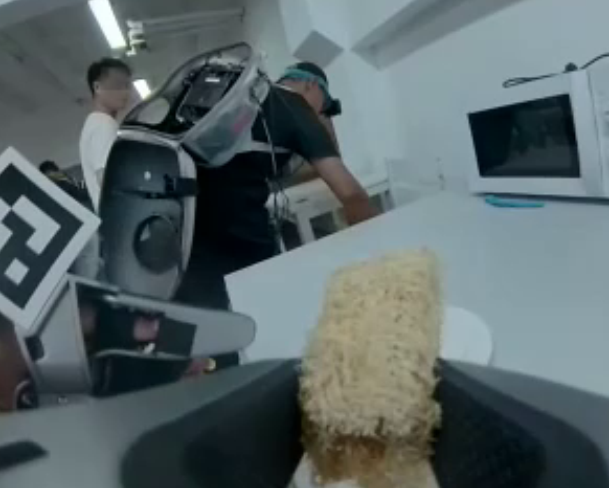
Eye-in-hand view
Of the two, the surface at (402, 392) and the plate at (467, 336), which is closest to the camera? surface at (402, 392)
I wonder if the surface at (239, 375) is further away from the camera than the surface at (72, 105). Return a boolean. False
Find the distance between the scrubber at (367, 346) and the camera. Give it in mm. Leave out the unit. 106
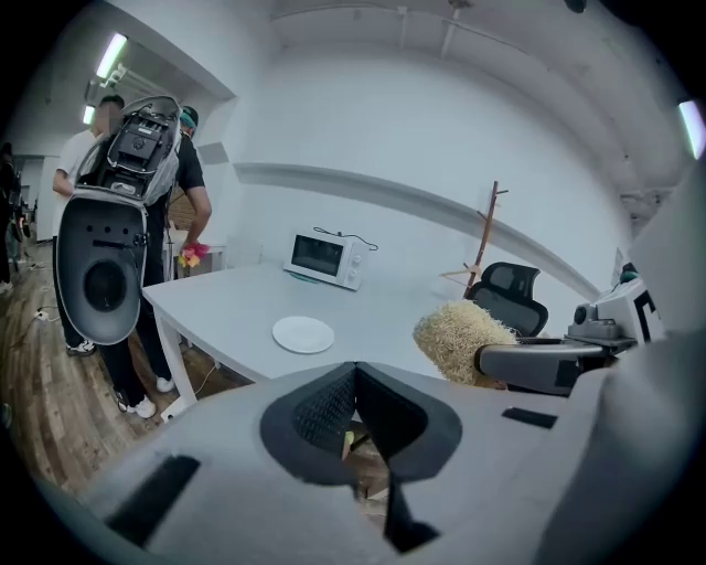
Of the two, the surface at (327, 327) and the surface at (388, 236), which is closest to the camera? surface at (327, 327)
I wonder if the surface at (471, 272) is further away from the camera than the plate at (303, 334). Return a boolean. True
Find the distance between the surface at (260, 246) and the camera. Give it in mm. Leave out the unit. 1057
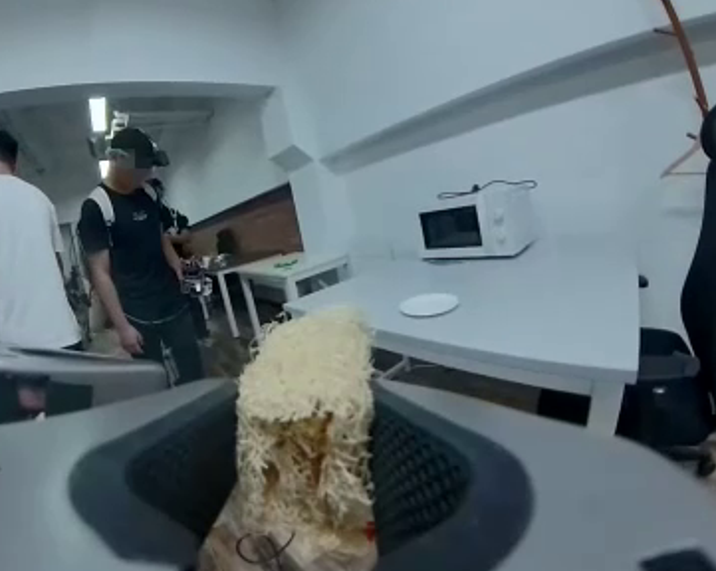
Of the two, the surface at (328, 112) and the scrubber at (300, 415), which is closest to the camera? scrubber at (300, 415)
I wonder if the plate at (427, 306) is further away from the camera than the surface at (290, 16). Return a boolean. False
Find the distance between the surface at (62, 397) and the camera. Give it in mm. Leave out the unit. 93
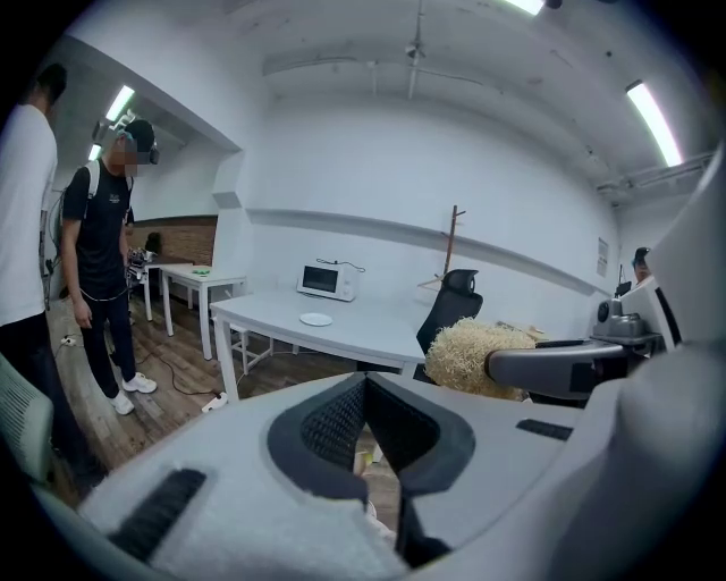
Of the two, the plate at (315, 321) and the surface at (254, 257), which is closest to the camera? plate at (315, 321)
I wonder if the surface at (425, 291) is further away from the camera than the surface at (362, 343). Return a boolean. True
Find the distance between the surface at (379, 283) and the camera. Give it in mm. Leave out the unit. 1659
